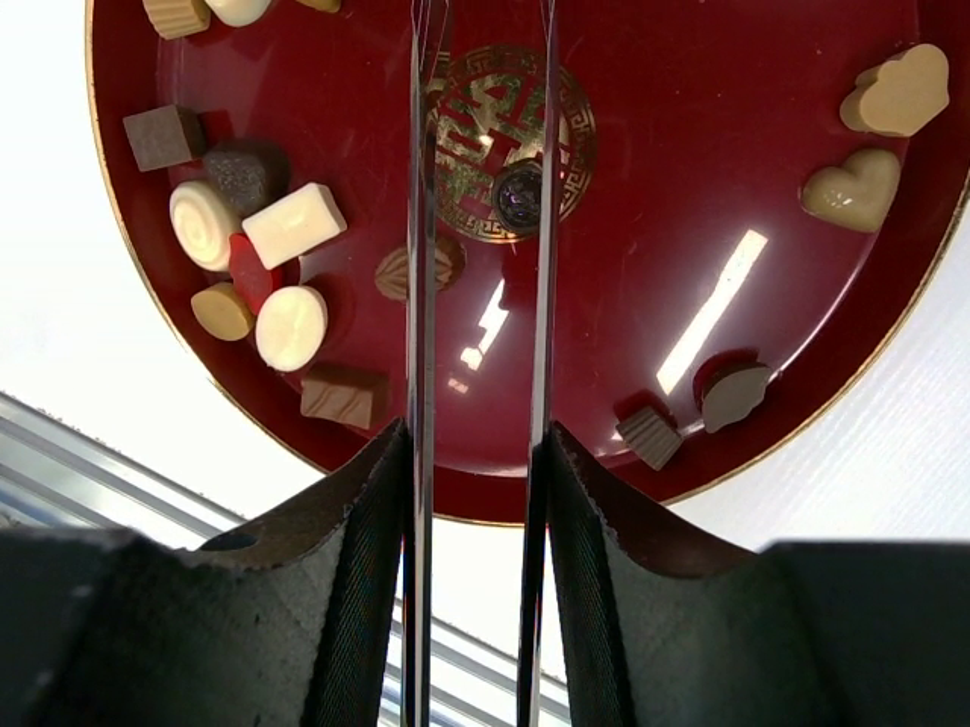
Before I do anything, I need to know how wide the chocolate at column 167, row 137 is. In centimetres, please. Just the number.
3
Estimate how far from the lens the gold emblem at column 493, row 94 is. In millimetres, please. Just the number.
215
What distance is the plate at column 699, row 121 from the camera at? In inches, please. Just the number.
8
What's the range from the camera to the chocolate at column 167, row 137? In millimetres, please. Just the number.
222
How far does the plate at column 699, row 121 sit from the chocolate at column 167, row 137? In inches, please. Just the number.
8
